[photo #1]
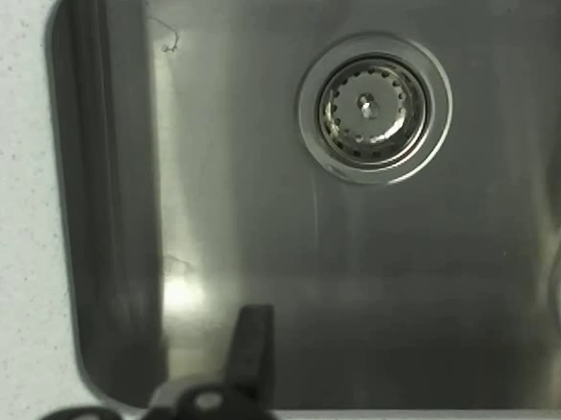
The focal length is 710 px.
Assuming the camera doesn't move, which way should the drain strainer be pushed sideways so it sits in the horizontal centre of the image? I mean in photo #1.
Left
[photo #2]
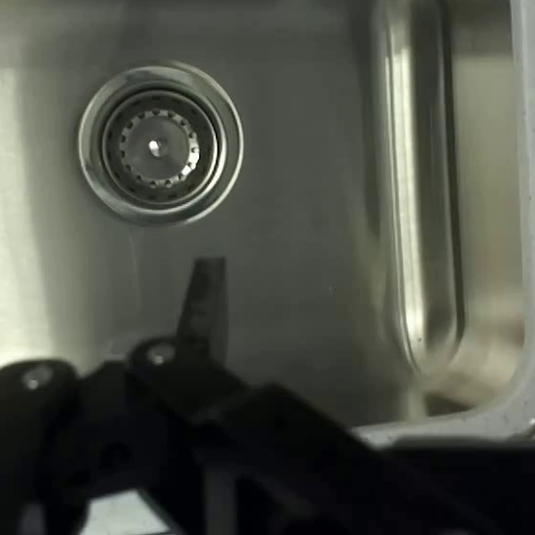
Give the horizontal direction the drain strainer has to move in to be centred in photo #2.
Right
